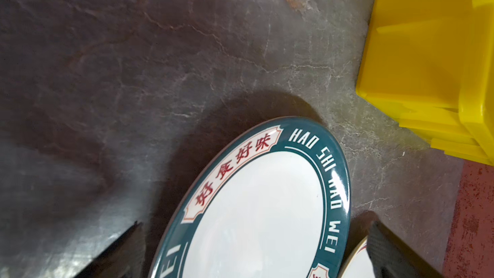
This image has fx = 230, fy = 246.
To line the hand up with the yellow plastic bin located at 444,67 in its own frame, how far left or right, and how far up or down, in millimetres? right: 145, then up: 33
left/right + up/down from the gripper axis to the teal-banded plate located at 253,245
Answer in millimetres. left: 2, then down: 69
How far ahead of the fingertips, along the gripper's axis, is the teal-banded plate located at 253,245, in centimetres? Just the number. 4.1
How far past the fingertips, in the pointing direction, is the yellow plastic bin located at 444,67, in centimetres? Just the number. 10.7
